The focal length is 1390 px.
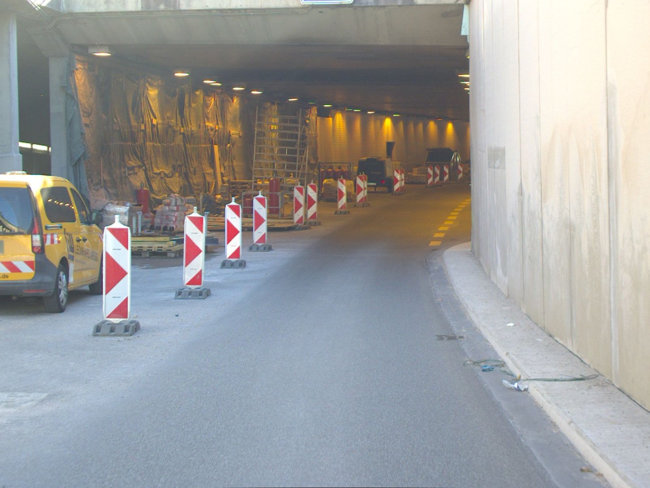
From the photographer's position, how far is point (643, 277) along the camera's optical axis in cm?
974

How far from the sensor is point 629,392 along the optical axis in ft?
33.9

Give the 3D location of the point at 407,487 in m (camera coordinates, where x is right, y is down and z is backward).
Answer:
(0.45, 1.33, -7.65)

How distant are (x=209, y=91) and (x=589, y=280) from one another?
113 feet

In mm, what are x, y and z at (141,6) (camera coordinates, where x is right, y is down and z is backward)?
(-3780, -4878, -28758)

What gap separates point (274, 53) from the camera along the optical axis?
33.7 metres

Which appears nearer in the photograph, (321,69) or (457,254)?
(457,254)

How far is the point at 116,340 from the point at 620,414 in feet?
22.1

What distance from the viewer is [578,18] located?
1231cm

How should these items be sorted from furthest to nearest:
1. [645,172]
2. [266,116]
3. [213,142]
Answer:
[266,116] → [213,142] → [645,172]

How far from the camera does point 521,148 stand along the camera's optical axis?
1780cm

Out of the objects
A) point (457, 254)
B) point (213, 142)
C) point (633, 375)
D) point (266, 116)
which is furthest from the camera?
point (266, 116)

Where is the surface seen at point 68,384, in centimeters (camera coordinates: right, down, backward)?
(-212, 115, -1152)

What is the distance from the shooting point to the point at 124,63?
34587 millimetres

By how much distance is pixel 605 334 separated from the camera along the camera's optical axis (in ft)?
37.4

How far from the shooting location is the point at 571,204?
1318 centimetres

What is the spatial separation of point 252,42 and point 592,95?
19367 millimetres

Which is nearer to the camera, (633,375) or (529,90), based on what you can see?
(633,375)

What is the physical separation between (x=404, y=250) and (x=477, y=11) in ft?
17.8

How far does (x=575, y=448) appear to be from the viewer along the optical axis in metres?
8.82

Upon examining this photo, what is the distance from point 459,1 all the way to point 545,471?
2111 cm

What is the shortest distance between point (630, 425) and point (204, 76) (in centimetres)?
3639

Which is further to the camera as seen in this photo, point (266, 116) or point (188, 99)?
point (266, 116)
